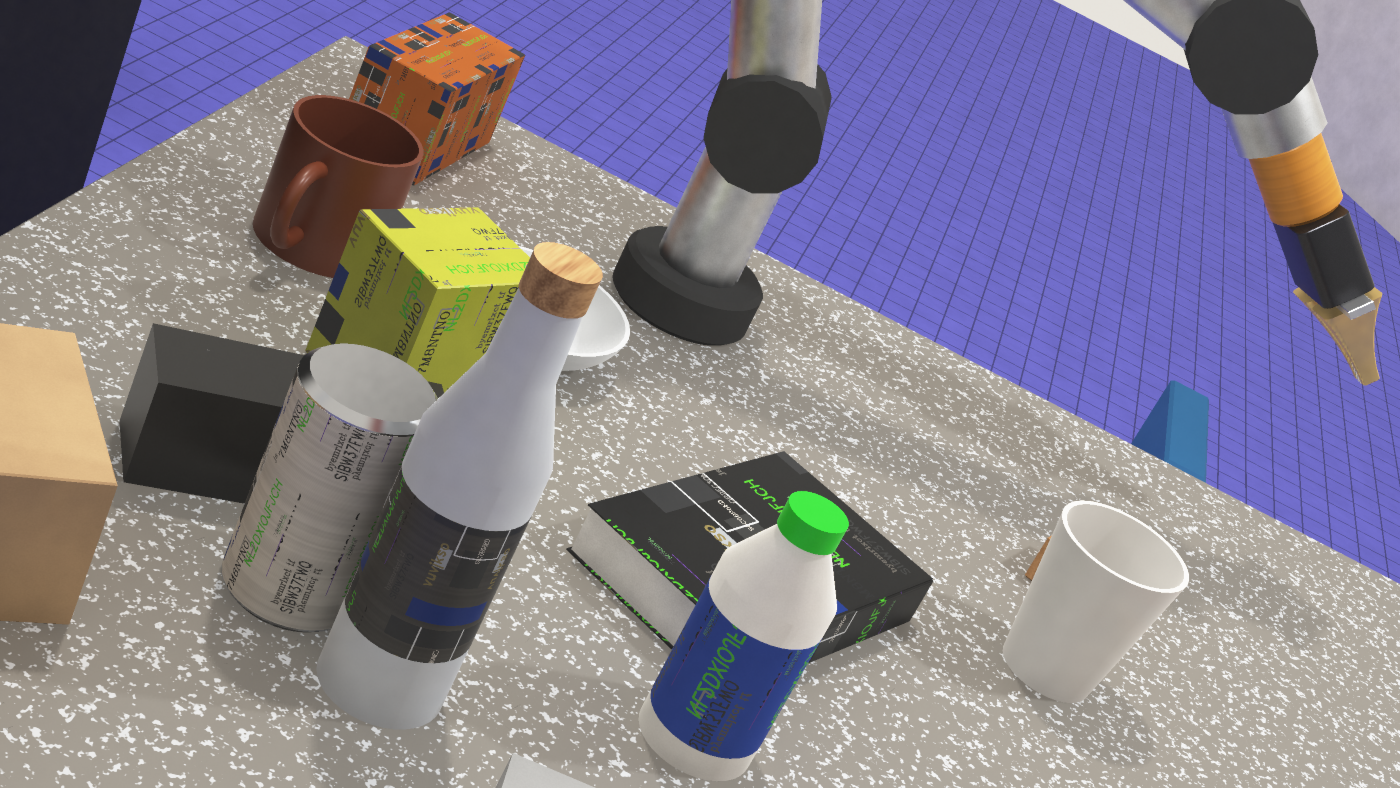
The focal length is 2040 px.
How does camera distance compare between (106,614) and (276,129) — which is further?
(276,129)

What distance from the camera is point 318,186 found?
3.898 feet

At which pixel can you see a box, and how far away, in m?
(422,288), 1.066 m

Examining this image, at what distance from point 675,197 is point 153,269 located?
2.108m

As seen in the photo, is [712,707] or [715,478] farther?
[715,478]

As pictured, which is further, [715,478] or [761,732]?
[715,478]

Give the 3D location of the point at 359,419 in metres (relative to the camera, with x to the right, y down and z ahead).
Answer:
(-0.146, 0.011, 0.876)

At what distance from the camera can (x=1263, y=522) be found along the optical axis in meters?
1.490

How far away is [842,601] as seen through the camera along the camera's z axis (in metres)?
1.093

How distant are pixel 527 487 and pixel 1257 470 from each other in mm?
2618

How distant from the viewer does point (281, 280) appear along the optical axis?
1192 mm

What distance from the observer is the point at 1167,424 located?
7.649ft

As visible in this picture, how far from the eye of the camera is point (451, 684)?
0.919m

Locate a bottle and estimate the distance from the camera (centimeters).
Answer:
(458, 508), 84.8 centimeters

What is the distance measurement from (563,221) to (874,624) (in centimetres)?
42.8

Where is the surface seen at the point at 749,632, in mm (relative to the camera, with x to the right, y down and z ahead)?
(23, 108, 928)

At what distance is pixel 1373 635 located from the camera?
1409 millimetres

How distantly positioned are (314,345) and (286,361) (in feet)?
0.410

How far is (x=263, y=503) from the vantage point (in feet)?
2.980
